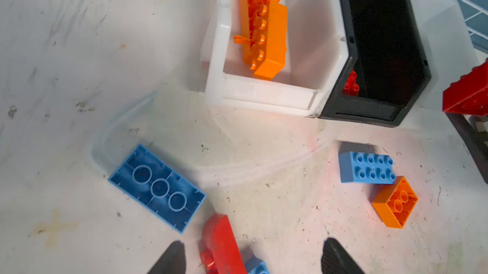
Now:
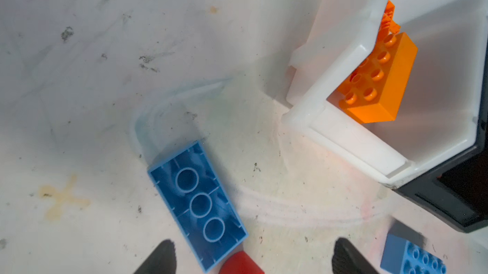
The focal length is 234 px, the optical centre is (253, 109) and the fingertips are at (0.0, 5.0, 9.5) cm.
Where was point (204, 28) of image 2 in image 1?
[120, 63]
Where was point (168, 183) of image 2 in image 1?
[131, 184]
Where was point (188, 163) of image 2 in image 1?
[140, 163]
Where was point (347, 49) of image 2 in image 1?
[216, 32]
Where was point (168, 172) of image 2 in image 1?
[128, 176]
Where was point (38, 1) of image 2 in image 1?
out of view
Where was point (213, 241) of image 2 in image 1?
[180, 209]
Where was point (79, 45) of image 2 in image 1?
[25, 116]
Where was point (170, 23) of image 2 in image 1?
[91, 71]
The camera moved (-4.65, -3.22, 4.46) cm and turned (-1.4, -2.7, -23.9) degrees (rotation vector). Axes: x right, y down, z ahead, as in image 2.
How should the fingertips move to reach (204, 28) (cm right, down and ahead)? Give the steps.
Same point in image 1: (120, 63)
Lens distortion: small
With the camera's turn undone = (120, 63) rotated by (1.4, 2.7, 23.9) degrees = (163, 11)
Shift in x = 163 - 204 = -41 px
Pixels from centre = 163 - 253 = -90 px
Depth = (focal length × move right - pixels from centre × move ahead) / shift = (234 × (-4.65) - (-90) × 4.46) / (-41) = (-1088.1 - (-401.4)) / (-41) = -686.7 / (-41) = 16.7 cm
Right of the camera ≈ -3.5 cm
Down from the camera ≈ -5.5 cm
From the fingertips = (right, down, depth) - fingertips = (-3.5, -5.5, 16.7) - (0.0, 5.0, 9.5) = (-3.5, -10.5, 7.2) cm
Is that point where the fingertips would close? no
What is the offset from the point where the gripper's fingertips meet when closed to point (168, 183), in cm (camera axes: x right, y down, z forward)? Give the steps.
Same point in image 1: (131, 184)
Lens distortion: small
With the camera's turn undone = (131, 184) rotated by (1.4, 2.7, 23.9) degrees = (127, 124)
Shift in y = 124 - 183 = -59 px
Pixels from centre = 124 - 109 = 15 px
Depth = (focal length × move down - pixels from centre × move ahead) / shift = (234 × (-3.22) - 15 × 4.46) / (-59) = (-753.48 - 66.9) / (-59) = -820.38 / (-59) = 13.9 cm
Right of the camera ≈ -5.0 cm
Down from the camera ≈ 4.1 cm
From the fingertips = (right, down, depth) - fingertips = (-5.0, 4.1, 13.9) - (0.0, 5.0, 9.5) = (-5.0, -0.9, 4.4) cm
Is that point where the fingertips would close? no
